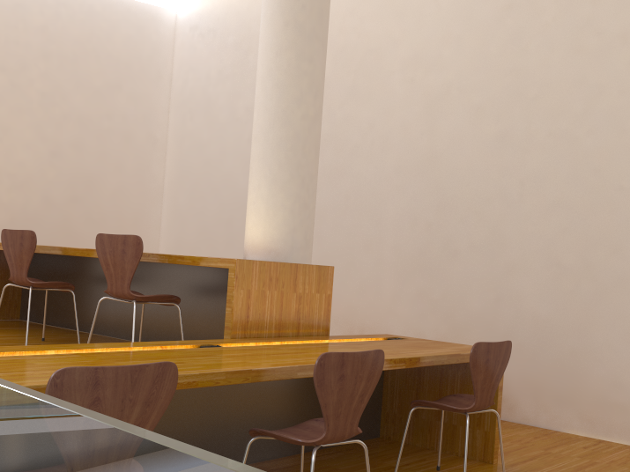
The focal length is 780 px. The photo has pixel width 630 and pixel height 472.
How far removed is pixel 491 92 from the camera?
5.74 m

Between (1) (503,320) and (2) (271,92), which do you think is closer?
(2) (271,92)

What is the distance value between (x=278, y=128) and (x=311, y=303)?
3.81 feet

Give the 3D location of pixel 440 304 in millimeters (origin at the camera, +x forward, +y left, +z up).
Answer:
(5869, -935, -512)

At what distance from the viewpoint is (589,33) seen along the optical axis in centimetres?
532

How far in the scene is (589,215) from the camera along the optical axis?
17.1ft

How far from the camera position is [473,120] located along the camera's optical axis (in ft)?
19.1

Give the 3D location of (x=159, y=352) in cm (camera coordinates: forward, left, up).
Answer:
(292, 59, -44)

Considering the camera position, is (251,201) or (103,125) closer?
(251,201)

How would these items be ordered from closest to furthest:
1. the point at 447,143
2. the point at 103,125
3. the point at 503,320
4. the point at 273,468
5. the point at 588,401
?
the point at 273,468 → the point at 588,401 → the point at 503,320 → the point at 447,143 → the point at 103,125

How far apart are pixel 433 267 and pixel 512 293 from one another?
0.66 meters

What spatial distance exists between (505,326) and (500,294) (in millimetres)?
225

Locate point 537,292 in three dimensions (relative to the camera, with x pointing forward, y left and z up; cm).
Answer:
(540, -153, -39)

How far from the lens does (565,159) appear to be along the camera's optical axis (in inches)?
211

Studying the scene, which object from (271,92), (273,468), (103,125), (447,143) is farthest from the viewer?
(103,125)

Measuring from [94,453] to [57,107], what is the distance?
6614 mm

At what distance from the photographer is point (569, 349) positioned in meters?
5.23

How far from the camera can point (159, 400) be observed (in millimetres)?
2000

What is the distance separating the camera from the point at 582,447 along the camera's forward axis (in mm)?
4739

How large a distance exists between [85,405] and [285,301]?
2194mm

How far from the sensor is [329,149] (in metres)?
6.65

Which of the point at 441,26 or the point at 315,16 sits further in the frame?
the point at 441,26

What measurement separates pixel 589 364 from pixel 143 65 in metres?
5.04
